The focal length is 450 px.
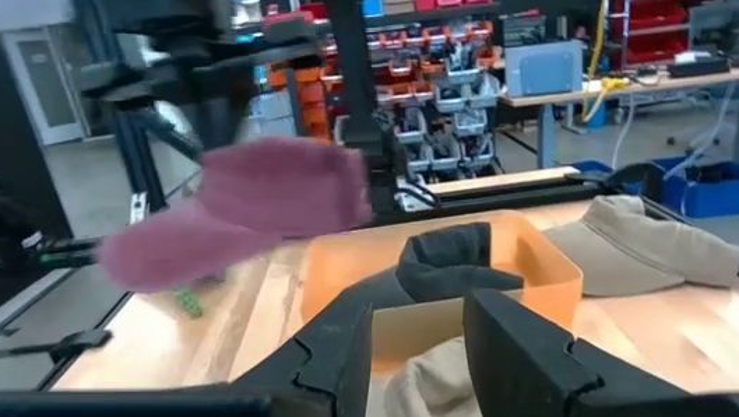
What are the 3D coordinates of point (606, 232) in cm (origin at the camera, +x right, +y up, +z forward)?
(26.7, -2.8, 50.4)

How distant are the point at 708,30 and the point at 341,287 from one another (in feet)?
11.95

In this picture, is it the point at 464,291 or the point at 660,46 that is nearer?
the point at 464,291

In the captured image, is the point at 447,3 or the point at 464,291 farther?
the point at 447,3

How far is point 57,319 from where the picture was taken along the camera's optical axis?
2.38 m

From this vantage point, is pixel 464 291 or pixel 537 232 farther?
pixel 537 232

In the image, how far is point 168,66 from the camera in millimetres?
327

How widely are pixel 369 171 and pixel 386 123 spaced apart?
0.08 m

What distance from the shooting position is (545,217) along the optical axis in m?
0.68

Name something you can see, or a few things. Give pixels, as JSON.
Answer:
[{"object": "orange tray", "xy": [538, 281]}]

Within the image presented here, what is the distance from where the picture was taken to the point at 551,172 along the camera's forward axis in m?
0.84

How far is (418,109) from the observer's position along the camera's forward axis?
2392mm

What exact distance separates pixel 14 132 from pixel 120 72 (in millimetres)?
3002

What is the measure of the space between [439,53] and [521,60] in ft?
1.33

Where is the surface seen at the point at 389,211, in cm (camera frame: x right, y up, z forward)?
(3.1, -0.6, 72.9)

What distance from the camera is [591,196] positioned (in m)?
0.72

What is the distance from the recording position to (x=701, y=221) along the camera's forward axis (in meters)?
2.43

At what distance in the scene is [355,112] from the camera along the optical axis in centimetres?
66.4
